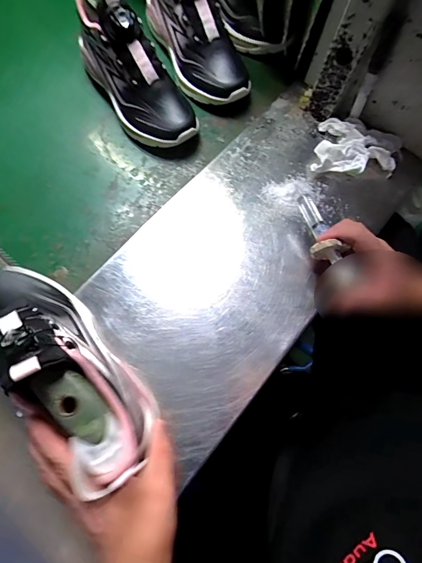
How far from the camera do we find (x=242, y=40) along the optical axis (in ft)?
1.71

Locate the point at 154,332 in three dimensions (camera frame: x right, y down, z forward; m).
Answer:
(-0.065, 0.058, 0.386)

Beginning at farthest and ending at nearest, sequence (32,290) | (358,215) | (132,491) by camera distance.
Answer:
(358,215)
(32,290)
(132,491)

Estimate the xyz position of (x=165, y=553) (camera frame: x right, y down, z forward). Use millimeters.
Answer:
(-35, 210, 260)

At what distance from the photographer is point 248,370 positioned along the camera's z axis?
378 mm

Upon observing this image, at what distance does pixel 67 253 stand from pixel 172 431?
0.846 feet

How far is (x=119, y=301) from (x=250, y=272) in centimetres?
16.0

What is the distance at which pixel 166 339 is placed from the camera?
1.259ft

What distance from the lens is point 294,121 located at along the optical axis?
0.48m

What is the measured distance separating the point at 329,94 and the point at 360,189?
13.1 cm

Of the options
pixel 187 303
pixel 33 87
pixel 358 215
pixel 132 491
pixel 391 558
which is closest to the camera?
pixel 391 558

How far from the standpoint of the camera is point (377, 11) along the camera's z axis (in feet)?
1.15

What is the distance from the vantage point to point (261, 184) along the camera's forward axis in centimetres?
45.1

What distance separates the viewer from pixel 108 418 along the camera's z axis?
0.839 ft

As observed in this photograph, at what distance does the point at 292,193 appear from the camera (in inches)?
17.33

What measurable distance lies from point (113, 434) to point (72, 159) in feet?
1.28

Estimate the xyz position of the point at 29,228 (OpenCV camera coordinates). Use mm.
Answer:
(-241, -70, 447)

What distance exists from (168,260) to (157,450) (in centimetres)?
21.4

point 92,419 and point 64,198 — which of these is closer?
point 92,419

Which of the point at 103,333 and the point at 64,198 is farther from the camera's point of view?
the point at 64,198

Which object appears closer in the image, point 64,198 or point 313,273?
point 313,273

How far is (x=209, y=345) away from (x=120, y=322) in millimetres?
106

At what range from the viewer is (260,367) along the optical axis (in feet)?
1.25
